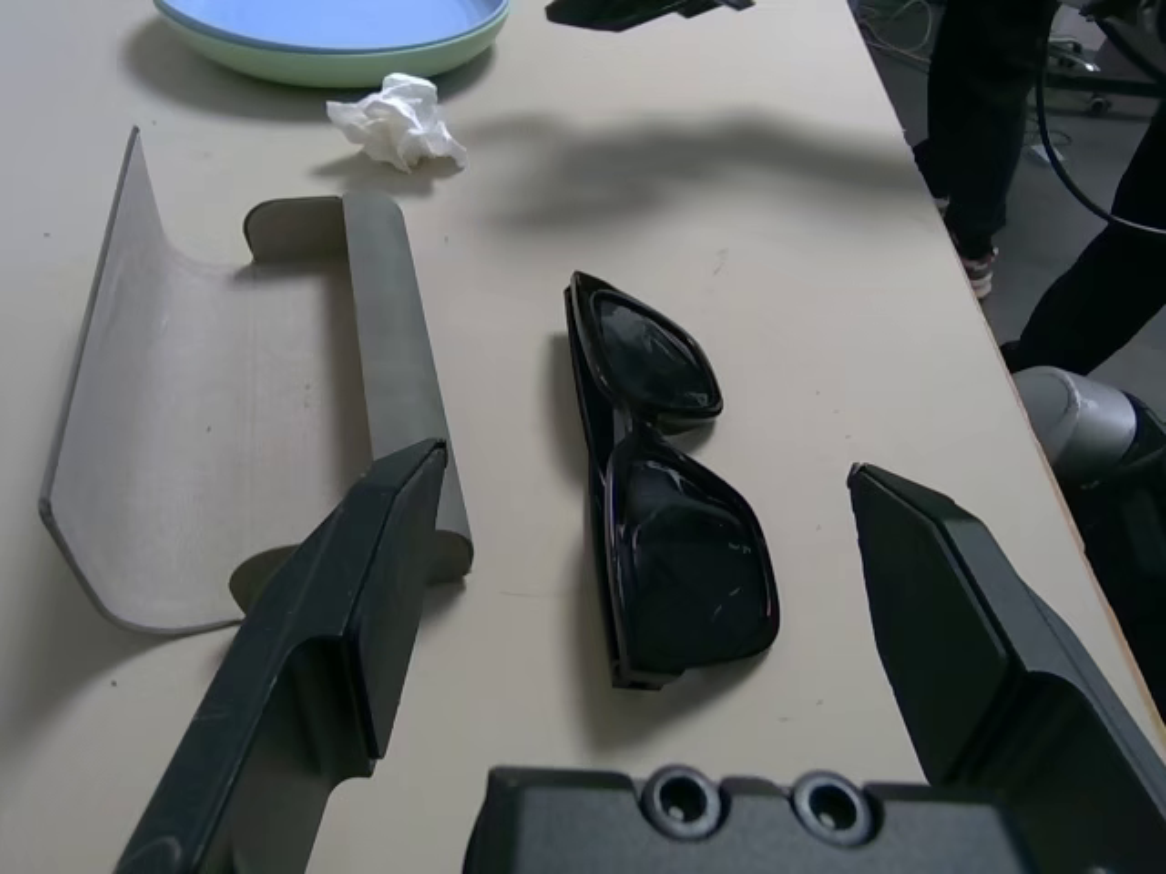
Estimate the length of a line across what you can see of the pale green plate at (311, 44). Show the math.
Physical span: about 15.3 cm
Edge pixels: (188, 44), (490, 44)
Span in pixels = 490 - 188 = 302 px
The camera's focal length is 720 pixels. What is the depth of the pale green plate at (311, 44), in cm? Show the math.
Depth = focal length * physical span / span in pixels = 720 * 15.3 / 302 = 36.5 cm
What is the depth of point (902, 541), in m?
0.105
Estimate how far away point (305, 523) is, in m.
0.201
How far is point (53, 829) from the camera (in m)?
0.148
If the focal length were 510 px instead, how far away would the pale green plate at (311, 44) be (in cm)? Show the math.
Depth = focal length * physical span / span in pixels = 510 * 15.3 / 302 = 25.8 cm
